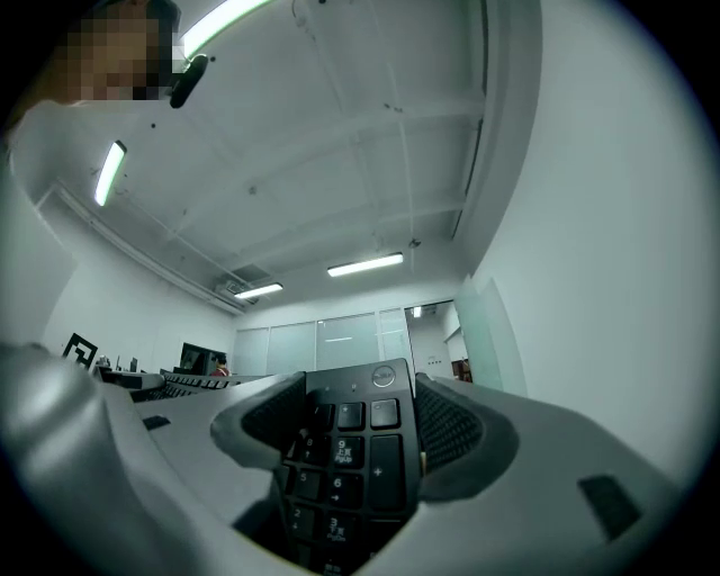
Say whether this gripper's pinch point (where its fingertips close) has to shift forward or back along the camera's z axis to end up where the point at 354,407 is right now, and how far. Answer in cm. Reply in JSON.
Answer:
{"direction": "back", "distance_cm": 2.5}

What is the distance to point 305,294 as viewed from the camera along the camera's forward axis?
3.50 metres

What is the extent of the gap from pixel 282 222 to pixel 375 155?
1.74m

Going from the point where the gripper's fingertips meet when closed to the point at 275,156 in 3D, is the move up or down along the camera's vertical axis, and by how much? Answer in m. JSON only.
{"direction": "up", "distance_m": 1.649}

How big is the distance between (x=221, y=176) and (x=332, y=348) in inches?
121.93

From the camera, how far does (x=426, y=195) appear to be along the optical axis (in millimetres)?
2358

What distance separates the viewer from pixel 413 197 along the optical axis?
94.09 inches

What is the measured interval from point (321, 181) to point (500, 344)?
3013 millimetres

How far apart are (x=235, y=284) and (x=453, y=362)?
465.7cm

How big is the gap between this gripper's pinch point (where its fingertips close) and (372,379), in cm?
2.1

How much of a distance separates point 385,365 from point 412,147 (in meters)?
2.49

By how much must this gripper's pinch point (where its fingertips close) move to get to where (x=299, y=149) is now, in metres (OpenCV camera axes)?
(-0.664, -1.695, 1.449)

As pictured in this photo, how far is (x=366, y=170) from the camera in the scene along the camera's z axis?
1893 millimetres

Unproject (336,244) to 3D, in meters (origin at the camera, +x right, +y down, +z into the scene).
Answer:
(-0.401, -0.888, 3.123)

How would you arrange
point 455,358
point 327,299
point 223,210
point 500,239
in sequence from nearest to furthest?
point 500,239, point 223,210, point 455,358, point 327,299

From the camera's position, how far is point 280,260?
11.052 ft

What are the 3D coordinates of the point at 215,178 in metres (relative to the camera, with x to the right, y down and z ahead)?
(-1.870, -1.488, 1.578)

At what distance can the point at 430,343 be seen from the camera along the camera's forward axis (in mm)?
2869

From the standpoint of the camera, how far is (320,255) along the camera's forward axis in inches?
133.02

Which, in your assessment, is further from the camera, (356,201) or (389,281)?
(389,281)

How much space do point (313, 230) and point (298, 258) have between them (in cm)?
86.1

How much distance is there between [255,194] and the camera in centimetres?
194.3

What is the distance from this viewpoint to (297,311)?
3.38 meters

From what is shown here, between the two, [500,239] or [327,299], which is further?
[327,299]

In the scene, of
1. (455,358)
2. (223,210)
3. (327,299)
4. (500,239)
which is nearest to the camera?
(500,239)

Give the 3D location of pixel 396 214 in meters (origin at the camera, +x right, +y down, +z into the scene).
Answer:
(0.587, -1.184, 2.428)

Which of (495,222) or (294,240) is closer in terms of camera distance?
(495,222)
